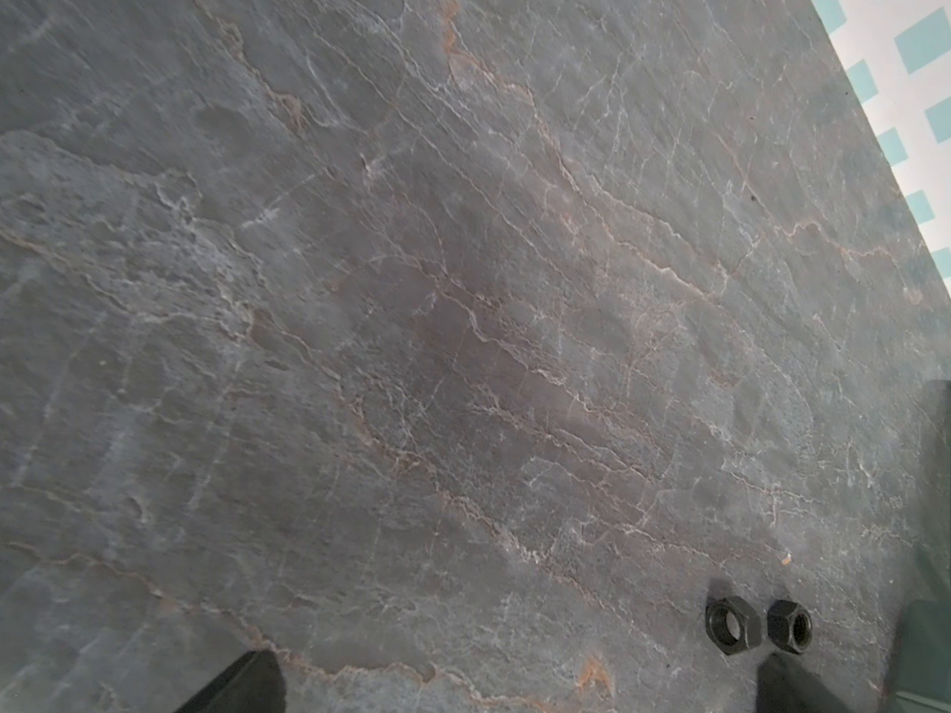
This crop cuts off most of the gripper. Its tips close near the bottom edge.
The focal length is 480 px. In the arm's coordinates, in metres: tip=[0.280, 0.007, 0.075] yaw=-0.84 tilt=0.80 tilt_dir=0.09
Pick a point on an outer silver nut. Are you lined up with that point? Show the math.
Outer silver nut: pixel (786, 617)
Going straight down, the gripper lands at: (395, 611)
Gap right in the image ≈ 0.197 m
Gap up in the image ≈ -0.026 m
Image right, in the arm's axes = (cos(yaw), sin(yaw)) = (cos(-0.84), sin(-0.84)) = (0.667, -0.745)
Image up, in the arm's axes = (-sin(yaw), cos(yaw)) = (0.745, 0.667)
Move = gap right × image right + gap up × image up = 0.197 × (0.667, -0.745) + (-0.026) × (0.745, 0.667) = (0.112, -0.164) m
Goal = tip + move = (0.280, 0.007) + (0.112, -0.164) = (0.392, -0.157) m
Length of the move = √(0.112² + (-0.164)²) = 0.199 m
Lined up (within 0.02 m)? 0.199 ≥ 0.02, so no
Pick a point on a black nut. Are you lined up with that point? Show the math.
Black nut: pixel (729, 614)
Going straight down, the gripper lands at: (395, 611)
Gap right in the image ≈ 0.158 m
Gap up in the image ≈ -0.020 m
Image right, in the arm's axes = (cos(yaw), sin(yaw)) = (cos(-0.84), sin(-0.84)) = (0.667, -0.745)
Image up, in the arm's axes = (-sin(yaw), cos(yaw)) = (0.745, 0.667)
Move = gap right × image right + gap up × image up = 0.158 × (0.667, -0.745) + (-0.020) × (0.745, 0.667) = (0.090, -0.131) m
Goal = tip + move = (0.280, 0.007) + (0.090, -0.131) = (0.370, -0.124) m
Length of the move = √(0.090² + (-0.131)²) = 0.159 m
Lined up (within 0.02 m)? 0.159 ≥ 0.02, so no
